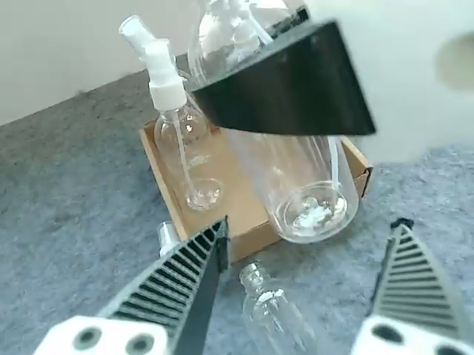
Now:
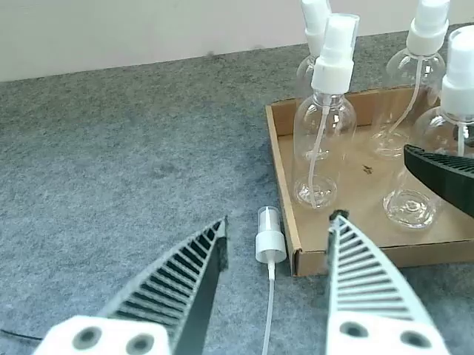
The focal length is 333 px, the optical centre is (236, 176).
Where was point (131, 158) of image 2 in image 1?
[23, 219]
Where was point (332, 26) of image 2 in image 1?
[148, 53]
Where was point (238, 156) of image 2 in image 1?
[130, 183]
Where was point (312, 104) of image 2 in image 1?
[163, 122]
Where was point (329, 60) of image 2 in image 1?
[158, 82]
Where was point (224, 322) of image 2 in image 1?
hidden
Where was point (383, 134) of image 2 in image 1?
hidden
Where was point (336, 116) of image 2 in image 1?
[188, 126]
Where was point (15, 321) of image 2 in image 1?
out of view
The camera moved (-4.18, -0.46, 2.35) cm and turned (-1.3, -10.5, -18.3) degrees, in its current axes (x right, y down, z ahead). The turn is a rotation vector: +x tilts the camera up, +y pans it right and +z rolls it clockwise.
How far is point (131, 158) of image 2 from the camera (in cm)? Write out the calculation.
Match in image 1: (23, 219)
Lens distortion: small
Without the rotation = (23, 219) rotated by (1.3, 10.5, 18.3) degrees = (99, 154)
Shift in x = 99 − 131 = -32 px
Pixels from centre = 99 − 236 = -137 px
Depth = (focal length × move right − pixels from centre × move ahead) / shift = (333 × (-4.18) − (-137) × 2.35) / (-32) = (-1391.94 − (-321.95)) / (-32) = -1069.99 / (-32) = 33.4 cm
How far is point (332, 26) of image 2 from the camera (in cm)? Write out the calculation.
Match in image 1: (148, 53)
Lens distortion: small
Without the rotation = (148, 53) rotated by (1.3, 10.5, 18.3) degrees = (253, 35)
Shift in x = 253 − 332 = -79 px
Pixels from centre = 253 − 236 = 17 px
Depth = (focal length × move right − pixels from centre × move ahead) / shift = (333 × (-4.18) − 17 × 2.35) / (-79) = (-1391.94 − 39.95) / (-79) = -1431.89 / (-79) = 18.1 cm
